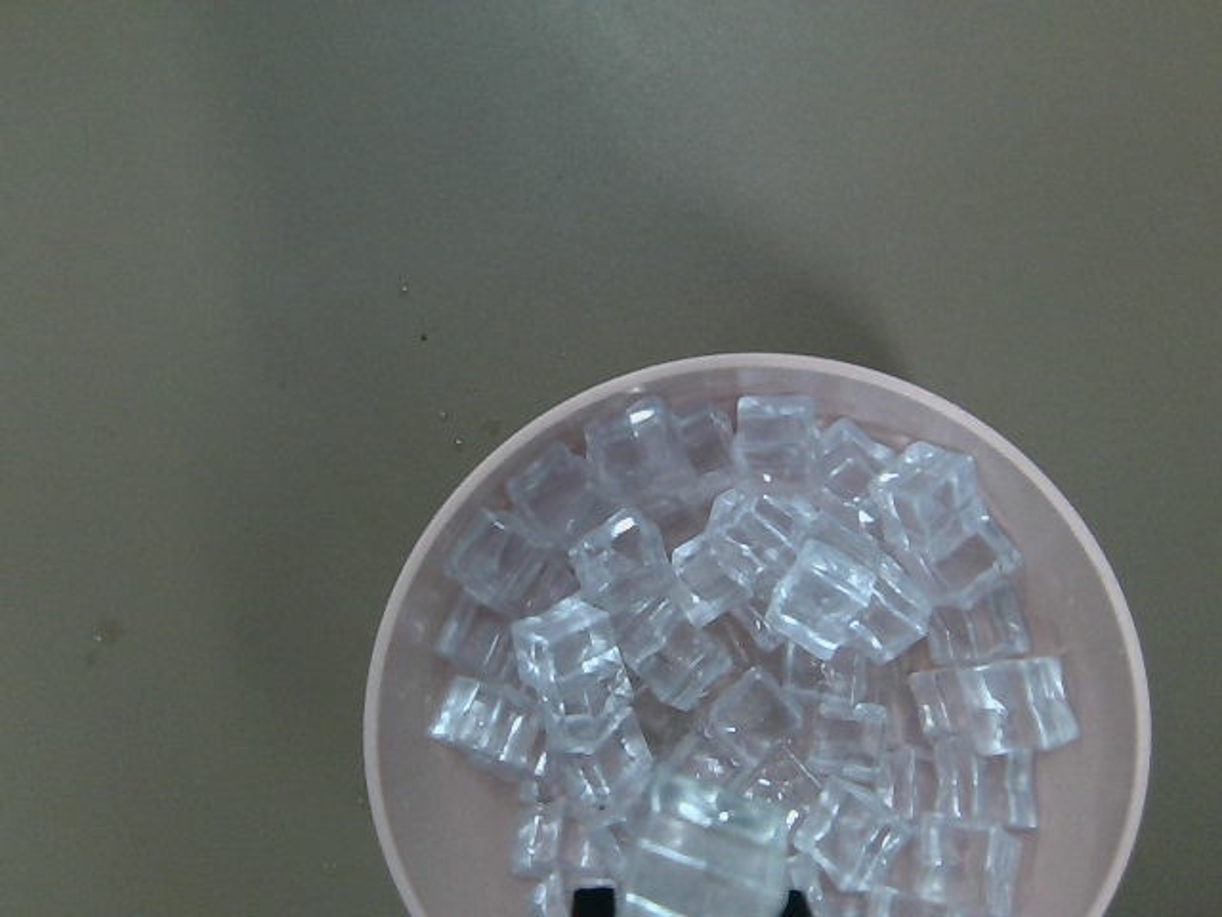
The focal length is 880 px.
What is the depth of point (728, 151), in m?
0.308
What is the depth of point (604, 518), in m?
0.259
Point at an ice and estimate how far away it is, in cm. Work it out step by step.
Pixel: (850, 831)
Edge pixels: (822, 864), (879, 800)
Size in pixels = sqrt((879 - 822)^2 + (864 - 800)^2) = 86 px
True size ≈ 2.5 cm
Distance from the camera = focal length * true size / size in pixels = 880 * 2.5 / 86 = 25.6 cm
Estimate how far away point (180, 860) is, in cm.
33.5
